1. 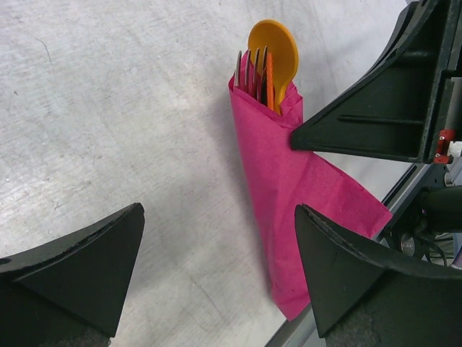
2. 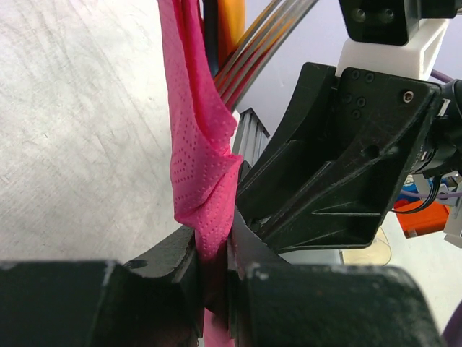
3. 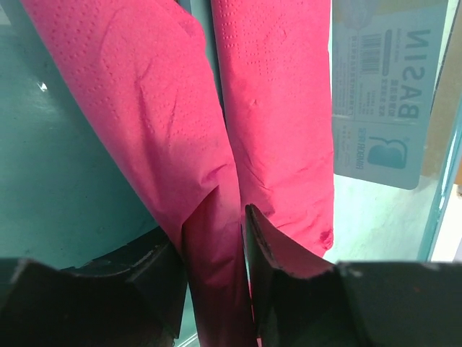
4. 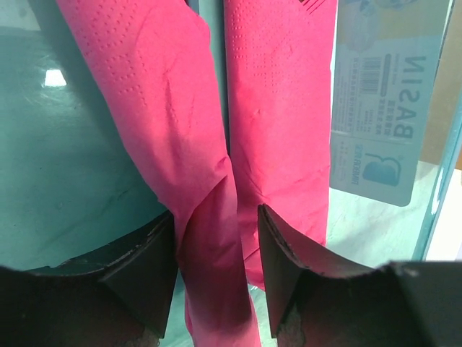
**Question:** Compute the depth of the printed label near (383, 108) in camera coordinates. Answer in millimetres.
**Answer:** approximately 143 millimeters

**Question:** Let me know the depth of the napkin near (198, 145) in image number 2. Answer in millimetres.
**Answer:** approximately 78 millimeters

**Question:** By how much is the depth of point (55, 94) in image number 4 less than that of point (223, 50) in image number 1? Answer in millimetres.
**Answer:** 171 millimeters

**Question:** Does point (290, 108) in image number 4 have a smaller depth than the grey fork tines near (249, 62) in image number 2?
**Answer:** nope

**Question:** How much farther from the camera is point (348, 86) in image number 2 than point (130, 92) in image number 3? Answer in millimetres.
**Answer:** 87 millimeters

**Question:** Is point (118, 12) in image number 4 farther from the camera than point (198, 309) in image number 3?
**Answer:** nope

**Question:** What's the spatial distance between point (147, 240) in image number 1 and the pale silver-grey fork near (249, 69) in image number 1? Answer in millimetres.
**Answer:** approximately 144 millimeters

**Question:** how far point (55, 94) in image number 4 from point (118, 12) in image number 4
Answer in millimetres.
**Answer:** approximately 43 millimeters

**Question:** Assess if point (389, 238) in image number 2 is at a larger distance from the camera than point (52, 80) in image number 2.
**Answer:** yep

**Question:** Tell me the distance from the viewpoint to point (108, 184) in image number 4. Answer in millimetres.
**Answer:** approximately 126 millimeters

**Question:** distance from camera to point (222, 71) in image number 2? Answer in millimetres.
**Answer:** approximately 89 millimeters

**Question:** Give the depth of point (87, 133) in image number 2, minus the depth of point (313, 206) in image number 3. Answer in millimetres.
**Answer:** 109 millimeters

